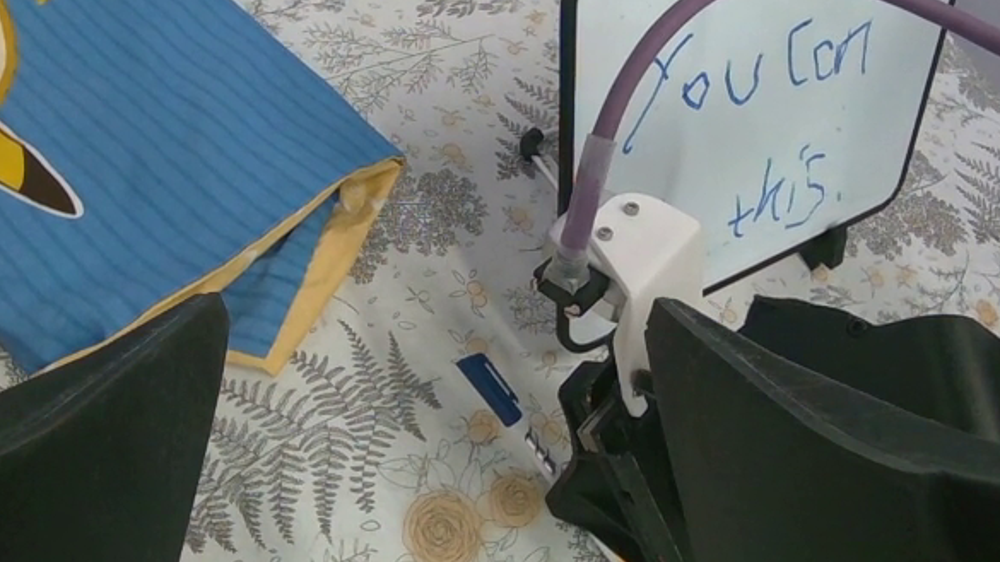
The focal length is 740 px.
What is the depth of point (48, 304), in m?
0.341
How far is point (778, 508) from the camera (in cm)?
9.2
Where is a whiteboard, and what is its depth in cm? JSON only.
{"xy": [766, 132], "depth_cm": 40.3}
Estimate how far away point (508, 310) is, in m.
0.428
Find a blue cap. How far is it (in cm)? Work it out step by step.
Position in the image: (486, 380)
Edge pixels: (469, 357), (518, 421)
Size in the image = sqrt((518 - 469)^2 + (421 - 357)^2) = 81 px
Real size: about 4.2 cm
Depth = focal length * real size / size in the image = 740 * 4.2 / 81 = 38.4 cm
